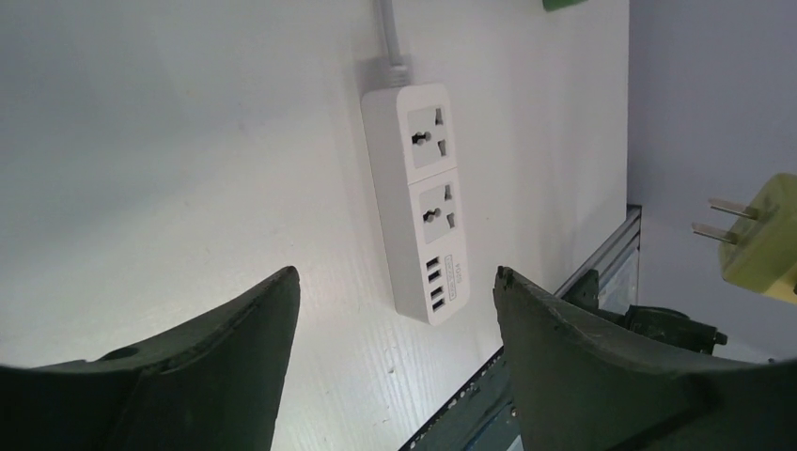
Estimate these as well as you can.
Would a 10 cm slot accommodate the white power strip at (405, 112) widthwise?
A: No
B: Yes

B

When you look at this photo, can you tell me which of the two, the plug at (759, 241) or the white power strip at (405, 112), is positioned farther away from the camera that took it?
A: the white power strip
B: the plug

A

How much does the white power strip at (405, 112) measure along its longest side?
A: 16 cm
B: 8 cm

A

